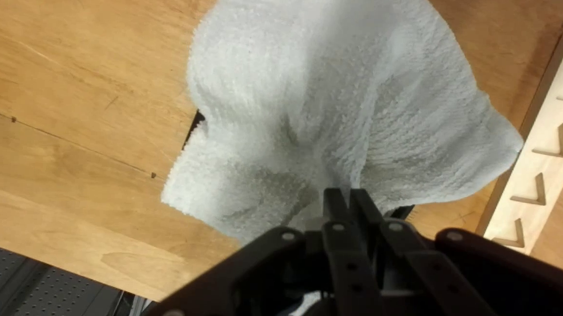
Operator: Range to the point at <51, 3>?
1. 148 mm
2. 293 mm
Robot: 2. 293 mm
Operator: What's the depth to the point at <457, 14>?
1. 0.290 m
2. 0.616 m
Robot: 1. 0.290 m
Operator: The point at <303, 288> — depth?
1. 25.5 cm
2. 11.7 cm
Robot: 2. 11.7 cm
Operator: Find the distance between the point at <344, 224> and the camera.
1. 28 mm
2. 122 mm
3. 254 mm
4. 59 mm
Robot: 2. 122 mm
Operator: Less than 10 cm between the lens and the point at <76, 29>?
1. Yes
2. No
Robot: 2. No
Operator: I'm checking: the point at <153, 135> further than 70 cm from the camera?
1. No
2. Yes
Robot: 1. No
